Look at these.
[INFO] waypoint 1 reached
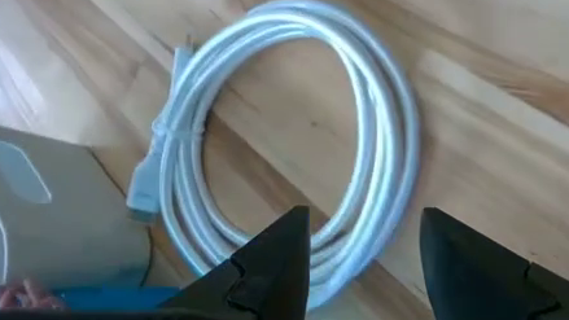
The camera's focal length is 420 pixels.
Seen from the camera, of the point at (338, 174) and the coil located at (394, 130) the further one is the point at (338, 174).
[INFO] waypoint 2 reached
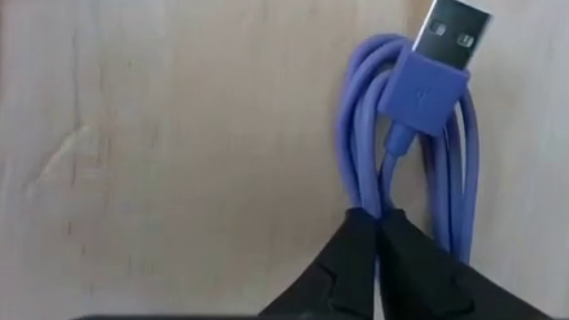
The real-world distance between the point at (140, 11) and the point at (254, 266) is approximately 6 cm.
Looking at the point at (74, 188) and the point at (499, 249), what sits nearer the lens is the point at (74, 188).
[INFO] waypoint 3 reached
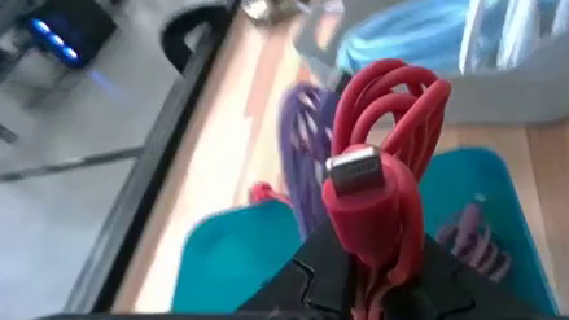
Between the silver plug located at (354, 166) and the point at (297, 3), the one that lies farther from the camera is the point at (297, 3).
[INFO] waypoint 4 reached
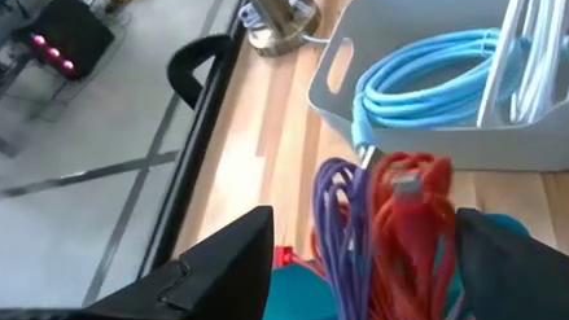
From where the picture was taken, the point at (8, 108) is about 347 cm away.
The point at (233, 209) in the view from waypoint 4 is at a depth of 41 cm.
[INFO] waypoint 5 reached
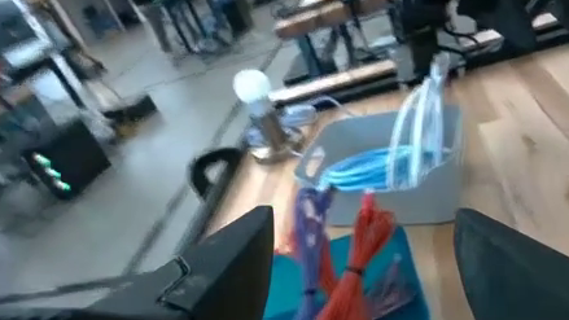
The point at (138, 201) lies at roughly 306 cm from the camera.
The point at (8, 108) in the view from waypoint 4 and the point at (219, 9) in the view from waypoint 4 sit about 186 cm from each other.
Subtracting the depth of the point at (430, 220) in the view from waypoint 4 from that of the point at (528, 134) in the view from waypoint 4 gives 11 cm.
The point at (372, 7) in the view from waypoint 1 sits 19 cm from the camera.
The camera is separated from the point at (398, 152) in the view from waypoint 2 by 9 cm.
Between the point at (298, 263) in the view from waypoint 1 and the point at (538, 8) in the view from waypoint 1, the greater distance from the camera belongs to the point at (538, 8) in the view from waypoint 1.
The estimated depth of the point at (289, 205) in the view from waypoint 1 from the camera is 21 cm.
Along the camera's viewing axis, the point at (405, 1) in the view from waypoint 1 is 18 cm out.
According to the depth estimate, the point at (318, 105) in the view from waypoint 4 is 33 cm from the camera.
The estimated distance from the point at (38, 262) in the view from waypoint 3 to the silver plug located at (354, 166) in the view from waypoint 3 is 237 cm.
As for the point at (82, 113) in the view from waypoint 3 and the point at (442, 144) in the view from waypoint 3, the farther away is the point at (82, 113) in the view from waypoint 3.
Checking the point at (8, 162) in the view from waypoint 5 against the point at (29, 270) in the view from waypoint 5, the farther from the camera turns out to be the point at (8, 162) in the view from waypoint 5.
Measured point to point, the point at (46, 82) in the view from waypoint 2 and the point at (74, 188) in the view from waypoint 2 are 2 cm apart.
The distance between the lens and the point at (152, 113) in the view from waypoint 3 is 247 cm.
